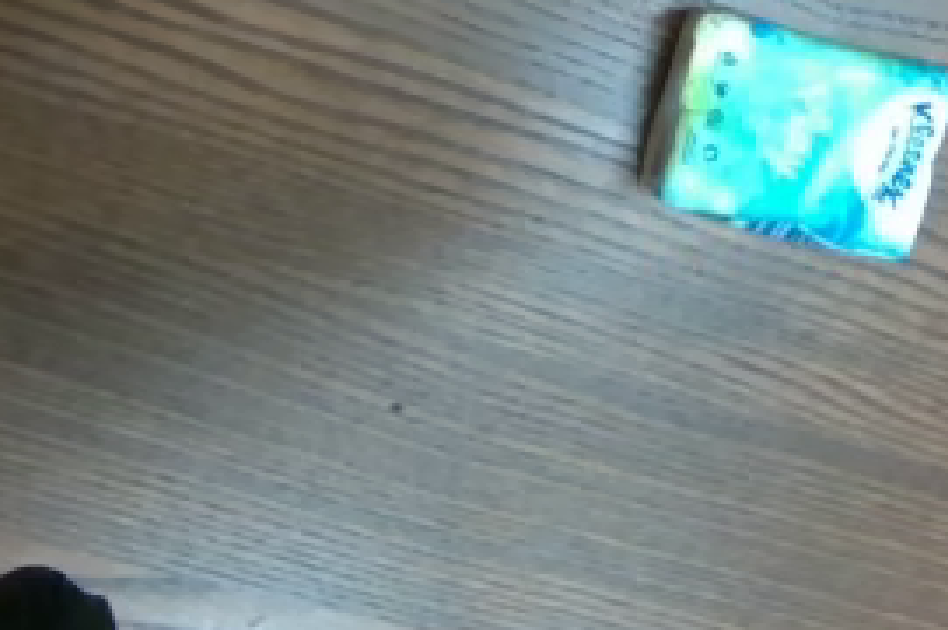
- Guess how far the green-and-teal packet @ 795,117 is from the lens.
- approximately 0.298 m
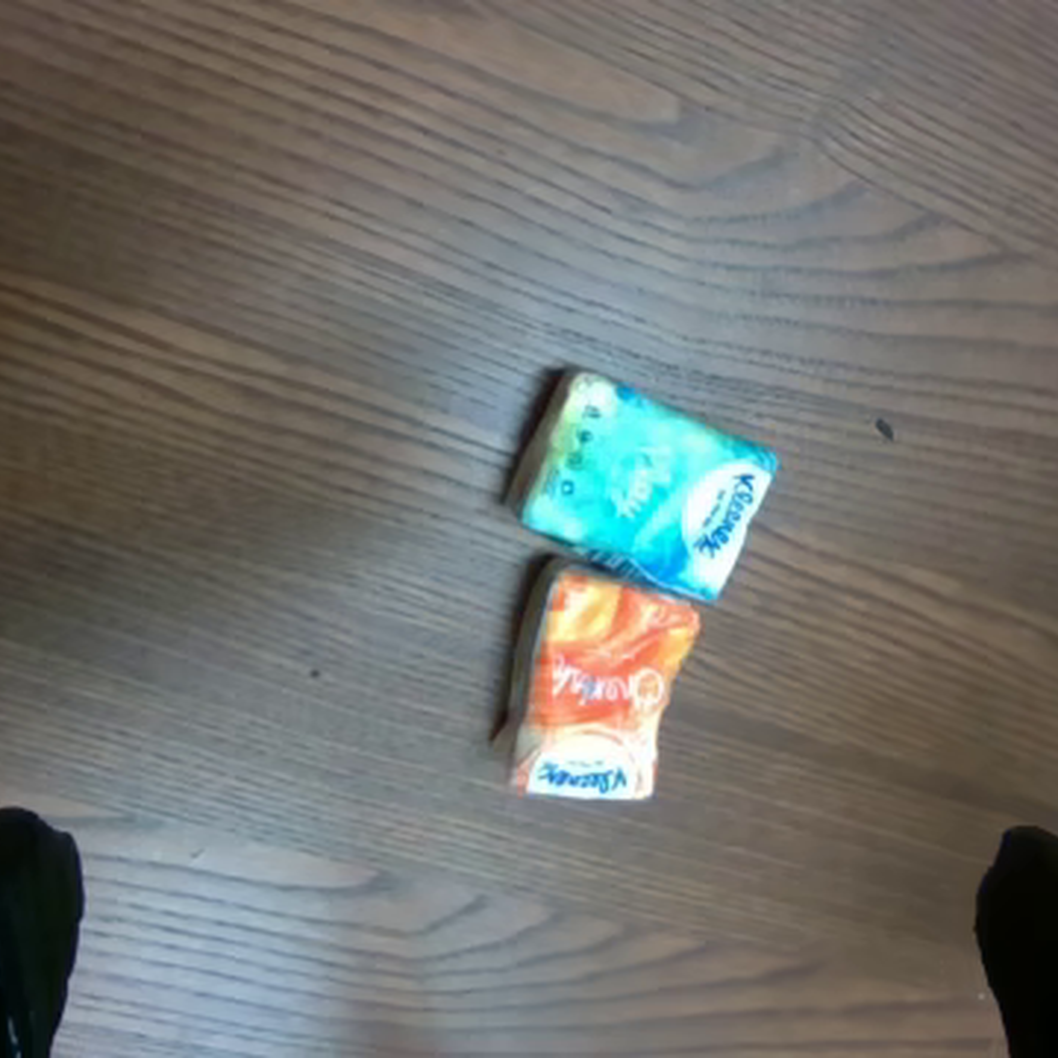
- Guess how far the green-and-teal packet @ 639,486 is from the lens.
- approximately 0.302 m
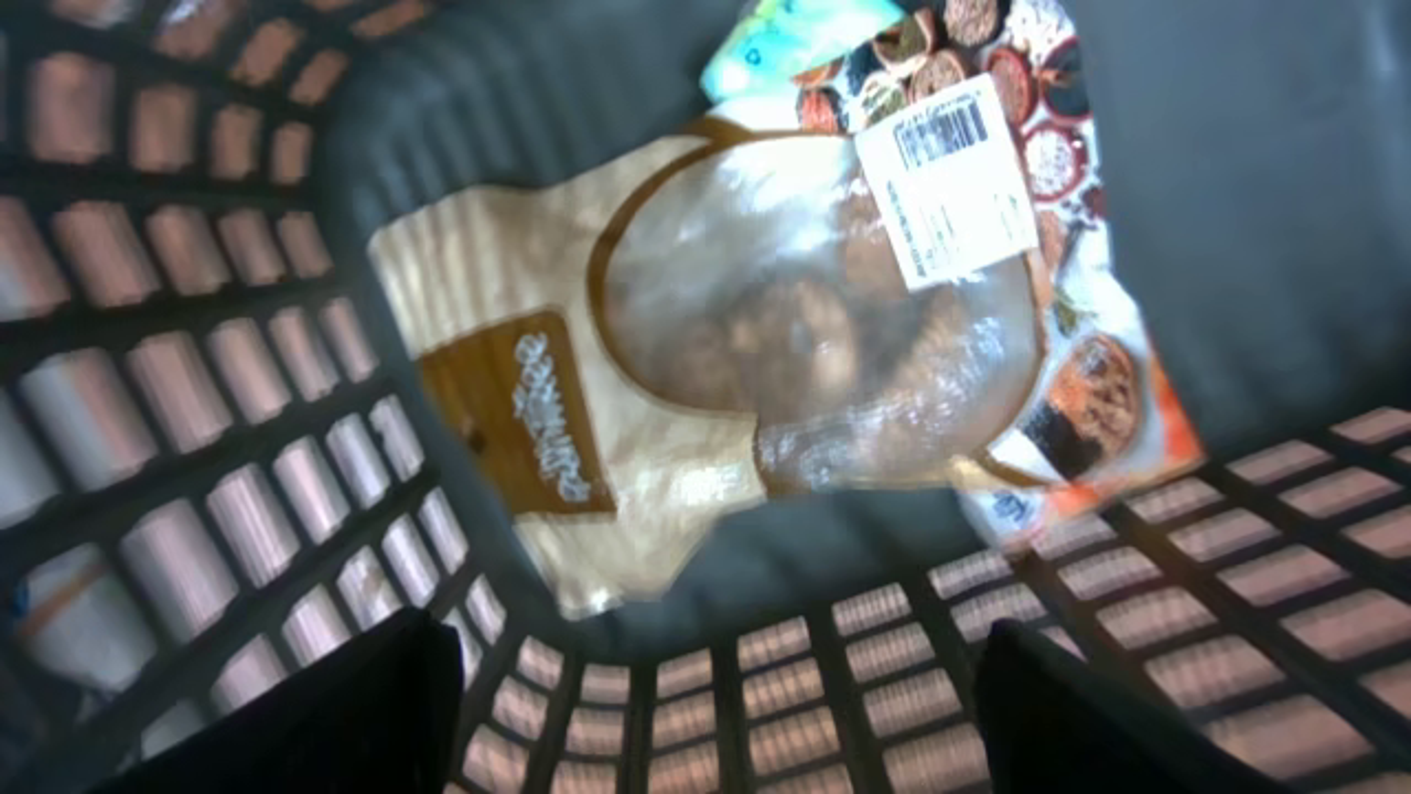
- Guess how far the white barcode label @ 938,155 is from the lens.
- approximately 0.196 m
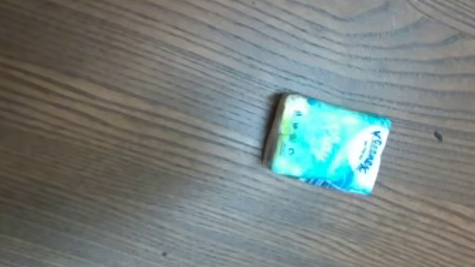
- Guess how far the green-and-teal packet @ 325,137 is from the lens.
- approximately 0.298 m
